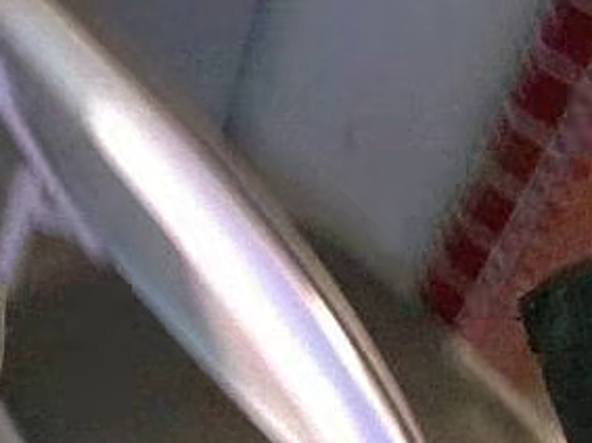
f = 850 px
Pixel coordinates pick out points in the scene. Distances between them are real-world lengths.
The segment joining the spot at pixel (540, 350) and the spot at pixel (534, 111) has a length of 593 millimetres.
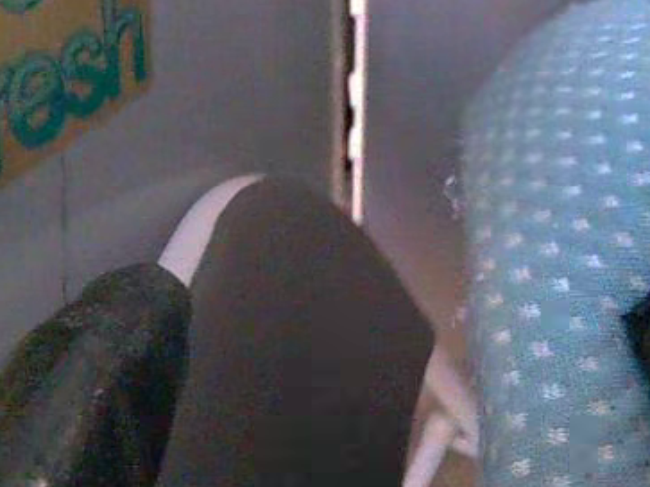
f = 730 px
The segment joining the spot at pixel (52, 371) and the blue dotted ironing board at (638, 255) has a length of 86 millimetres.
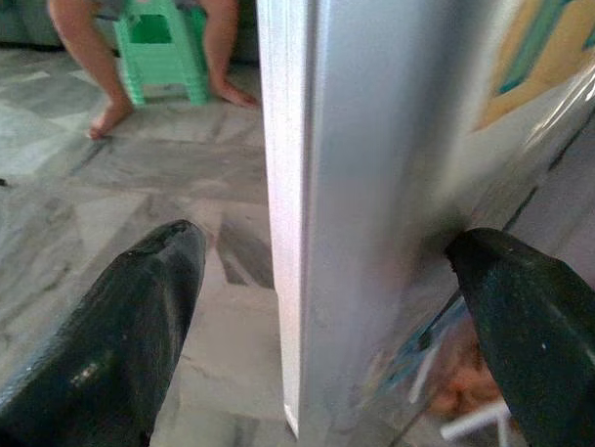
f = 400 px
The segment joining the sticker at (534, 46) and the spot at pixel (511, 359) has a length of 56 millimetres.
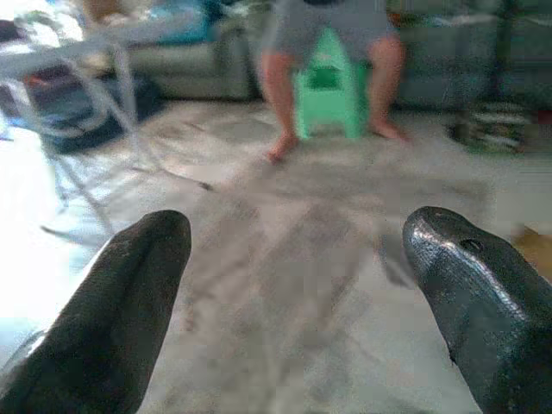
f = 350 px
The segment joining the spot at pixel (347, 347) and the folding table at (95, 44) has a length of 1106 millimetres.
